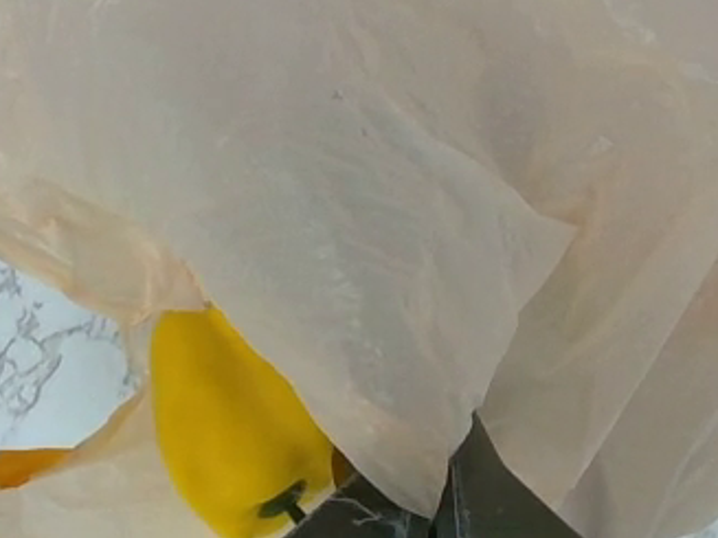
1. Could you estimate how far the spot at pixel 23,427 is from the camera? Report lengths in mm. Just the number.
399
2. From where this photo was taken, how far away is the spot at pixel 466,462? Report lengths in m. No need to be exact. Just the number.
0.11
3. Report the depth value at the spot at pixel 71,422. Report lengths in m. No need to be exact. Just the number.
0.39
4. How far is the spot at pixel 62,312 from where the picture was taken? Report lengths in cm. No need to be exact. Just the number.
40
